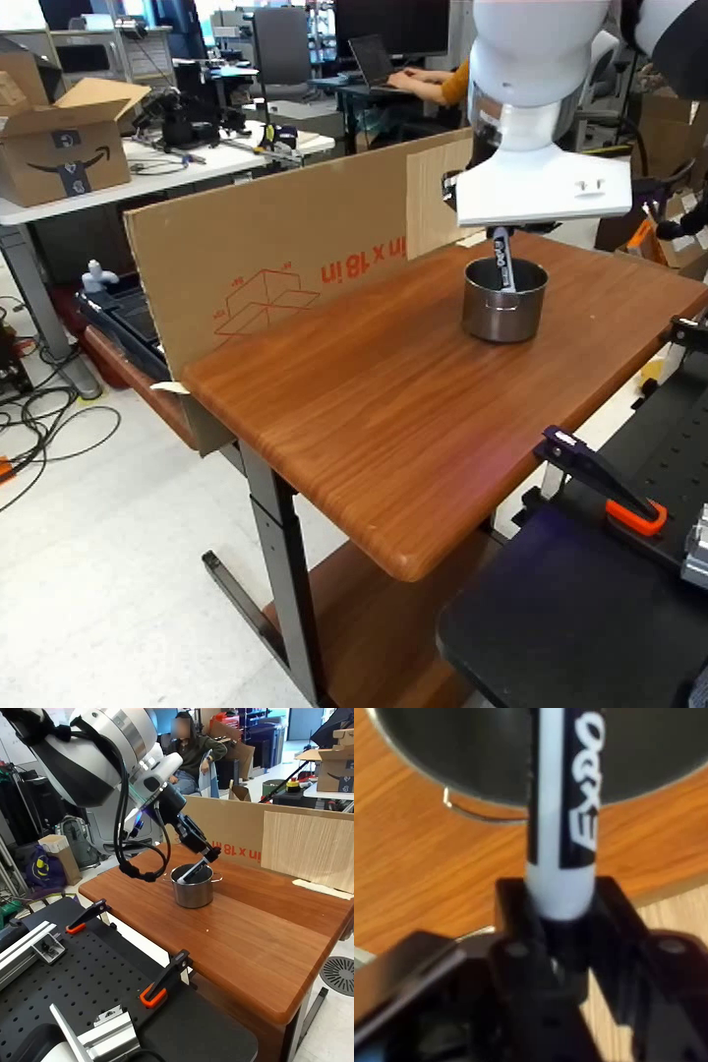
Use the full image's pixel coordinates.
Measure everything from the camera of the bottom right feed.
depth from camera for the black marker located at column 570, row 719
13.3 cm
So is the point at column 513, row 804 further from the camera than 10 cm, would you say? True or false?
true
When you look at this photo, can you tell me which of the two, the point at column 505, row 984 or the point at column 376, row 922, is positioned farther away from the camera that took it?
the point at column 376, row 922
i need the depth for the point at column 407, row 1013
11.2 cm
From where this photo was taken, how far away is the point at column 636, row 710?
19.2 cm
